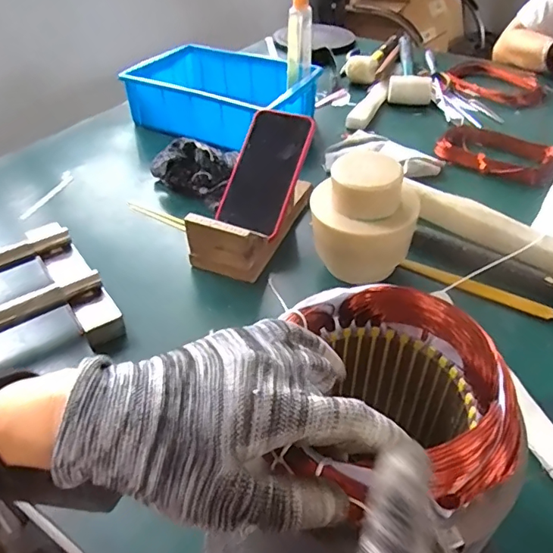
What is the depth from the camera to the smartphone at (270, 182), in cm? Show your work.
Edge pixels: (290, 113), (245, 229)
True size across the view ≈ 15.4 cm
Apparent size = √((290 - 245)² + (229 - 113)²) = 124 px
Focal length ≈ 500 px
Depth = focal length · true size / apparent size = 500 · 15.4 / 124 = 62.1 cm
